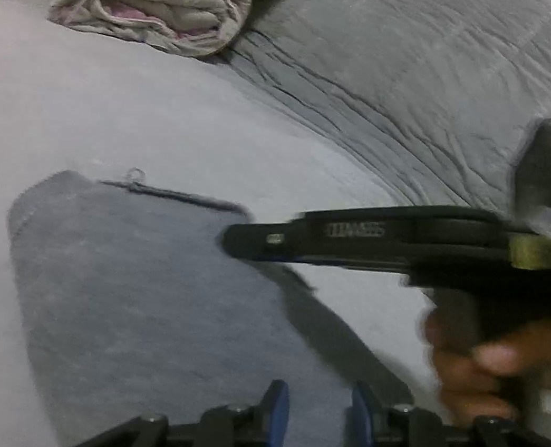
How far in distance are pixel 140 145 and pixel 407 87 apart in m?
0.610

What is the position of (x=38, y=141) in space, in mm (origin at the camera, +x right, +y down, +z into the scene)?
(-212, -82, 302)

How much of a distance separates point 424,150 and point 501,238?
658 millimetres

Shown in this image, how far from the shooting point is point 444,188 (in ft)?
2.285

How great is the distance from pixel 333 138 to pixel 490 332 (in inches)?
27.07

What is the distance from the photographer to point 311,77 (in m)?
0.919

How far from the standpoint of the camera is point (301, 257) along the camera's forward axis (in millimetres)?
179

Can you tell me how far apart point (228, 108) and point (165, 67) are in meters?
0.197

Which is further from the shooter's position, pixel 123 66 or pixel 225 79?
pixel 225 79

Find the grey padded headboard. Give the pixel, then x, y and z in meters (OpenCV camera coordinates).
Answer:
[456,85], at (0.364, -0.305, 0.730)

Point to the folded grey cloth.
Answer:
[150,306]

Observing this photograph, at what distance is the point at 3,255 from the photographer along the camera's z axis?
18.5cm

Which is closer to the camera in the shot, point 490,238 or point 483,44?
point 490,238

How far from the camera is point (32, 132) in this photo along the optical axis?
1.015 feet

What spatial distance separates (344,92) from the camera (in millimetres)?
863

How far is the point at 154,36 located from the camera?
2.859ft

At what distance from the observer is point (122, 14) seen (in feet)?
2.645

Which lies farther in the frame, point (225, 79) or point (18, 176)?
point (225, 79)

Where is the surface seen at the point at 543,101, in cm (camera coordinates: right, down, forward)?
(51.8, -27.3, 62.9)
